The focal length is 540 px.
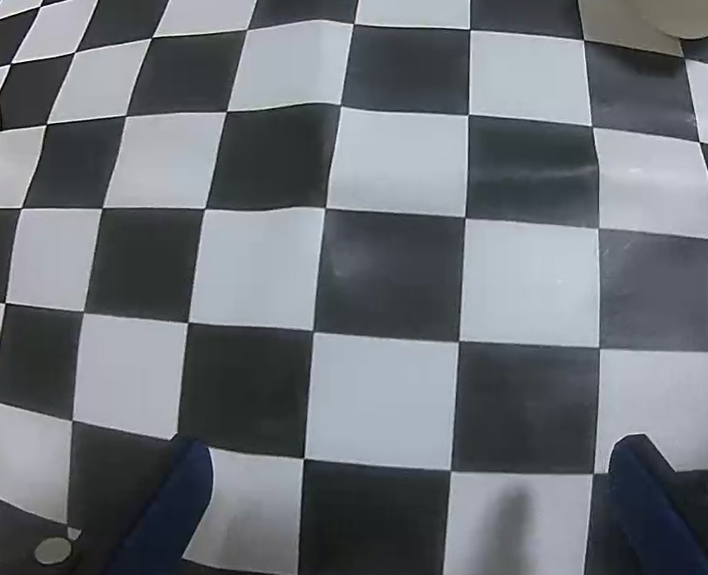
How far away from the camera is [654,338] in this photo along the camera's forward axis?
151 millimetres

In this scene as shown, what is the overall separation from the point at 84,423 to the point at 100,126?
11.6 centimetres

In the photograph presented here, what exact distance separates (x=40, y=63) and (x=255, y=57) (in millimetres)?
118

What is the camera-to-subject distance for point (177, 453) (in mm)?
109

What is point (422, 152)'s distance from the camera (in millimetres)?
174

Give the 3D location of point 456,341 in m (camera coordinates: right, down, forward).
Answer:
(0.031, 0.016, 0.159)

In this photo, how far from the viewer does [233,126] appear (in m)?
0.186

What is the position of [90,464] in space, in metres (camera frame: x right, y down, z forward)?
(-0.094, 0.061, 0.165)

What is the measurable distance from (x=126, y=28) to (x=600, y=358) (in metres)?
0.234

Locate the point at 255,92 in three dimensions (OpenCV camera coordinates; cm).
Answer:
(-3.7, -7.2, 18.8)

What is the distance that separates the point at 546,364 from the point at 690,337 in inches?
2.03

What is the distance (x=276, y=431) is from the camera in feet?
0.525

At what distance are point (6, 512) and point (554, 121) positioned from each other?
25.4cm

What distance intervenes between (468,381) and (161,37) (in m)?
0.185

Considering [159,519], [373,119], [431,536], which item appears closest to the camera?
[159,519]

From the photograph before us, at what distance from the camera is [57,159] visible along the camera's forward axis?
195mm

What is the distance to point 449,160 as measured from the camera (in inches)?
6.77

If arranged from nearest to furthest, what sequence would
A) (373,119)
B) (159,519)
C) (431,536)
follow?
1. (159,519)
2. (431,536)
3. (373,119)

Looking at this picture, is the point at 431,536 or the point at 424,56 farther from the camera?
the point at 424,56

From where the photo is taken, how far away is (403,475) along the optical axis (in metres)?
0.152

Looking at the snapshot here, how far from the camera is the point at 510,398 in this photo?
0.153 m

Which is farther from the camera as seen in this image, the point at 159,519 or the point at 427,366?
the point at 427,366

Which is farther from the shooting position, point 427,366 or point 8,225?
point 8,225
